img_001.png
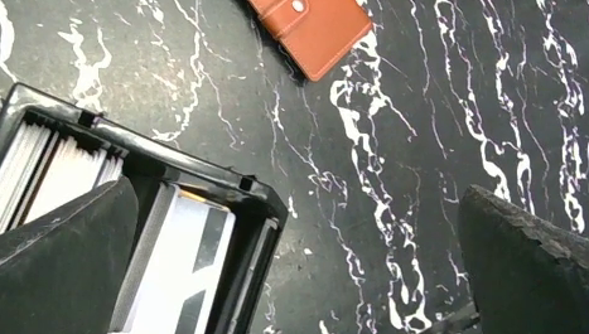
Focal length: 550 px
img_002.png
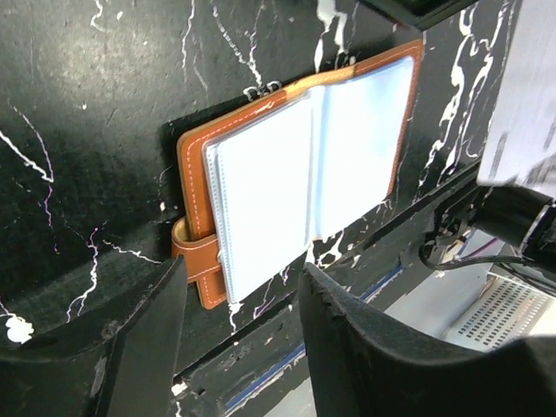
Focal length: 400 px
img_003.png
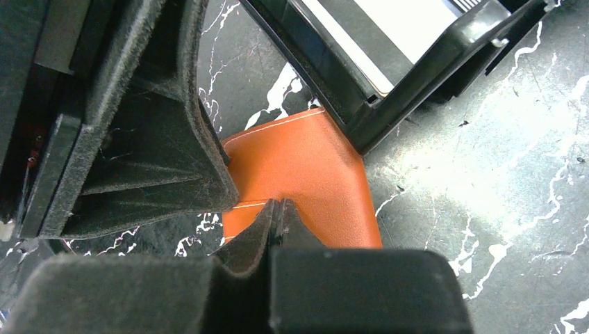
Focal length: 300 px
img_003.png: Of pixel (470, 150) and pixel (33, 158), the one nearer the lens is pixel (33, 158).
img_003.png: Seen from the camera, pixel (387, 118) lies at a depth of 11 centimeters.
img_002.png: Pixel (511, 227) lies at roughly 43 centimeters from the camera.
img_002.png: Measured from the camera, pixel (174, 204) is 17 centimeters away.
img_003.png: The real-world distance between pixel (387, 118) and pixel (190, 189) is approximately 9 centimeters.
